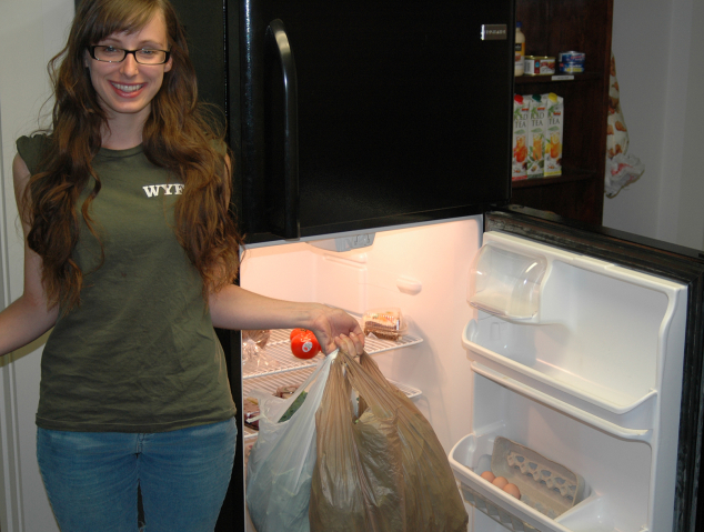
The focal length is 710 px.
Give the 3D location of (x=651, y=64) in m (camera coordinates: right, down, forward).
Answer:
(1.39, -0.93, 3.29)

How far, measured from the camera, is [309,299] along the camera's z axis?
239 cm

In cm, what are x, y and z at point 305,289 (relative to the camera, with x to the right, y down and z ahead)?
(-15, 8, 237)

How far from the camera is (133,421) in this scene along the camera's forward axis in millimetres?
1152

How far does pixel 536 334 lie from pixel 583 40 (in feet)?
4.96

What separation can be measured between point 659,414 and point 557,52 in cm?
183

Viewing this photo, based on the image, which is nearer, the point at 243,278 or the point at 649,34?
the point at 243,278

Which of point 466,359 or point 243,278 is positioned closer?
point 466,359

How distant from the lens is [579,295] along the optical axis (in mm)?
1485

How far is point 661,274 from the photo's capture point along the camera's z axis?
4.09 feet

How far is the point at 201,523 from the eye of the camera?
1.24m

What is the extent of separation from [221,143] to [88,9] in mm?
299

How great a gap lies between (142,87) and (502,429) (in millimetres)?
1170

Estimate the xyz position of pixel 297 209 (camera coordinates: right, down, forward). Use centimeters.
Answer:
(-10, -10, 129)

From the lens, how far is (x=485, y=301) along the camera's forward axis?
1.55 meters

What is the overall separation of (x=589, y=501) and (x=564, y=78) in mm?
1545

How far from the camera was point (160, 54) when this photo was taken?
114 centimetres

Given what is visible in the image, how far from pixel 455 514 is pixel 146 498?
0.61m

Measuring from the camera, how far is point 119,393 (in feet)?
3.76

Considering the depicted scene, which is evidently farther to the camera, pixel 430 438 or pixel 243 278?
pixel 243 278

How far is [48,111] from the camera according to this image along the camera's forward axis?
129 centimetres

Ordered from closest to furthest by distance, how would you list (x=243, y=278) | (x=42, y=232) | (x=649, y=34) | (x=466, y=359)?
(x=42, y=232) → (x=466, y=359) → (x=243, y=278) → (x=649, y=34)

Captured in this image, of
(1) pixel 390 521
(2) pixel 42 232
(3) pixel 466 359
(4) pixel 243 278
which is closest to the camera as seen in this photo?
(2) pixel 42 232
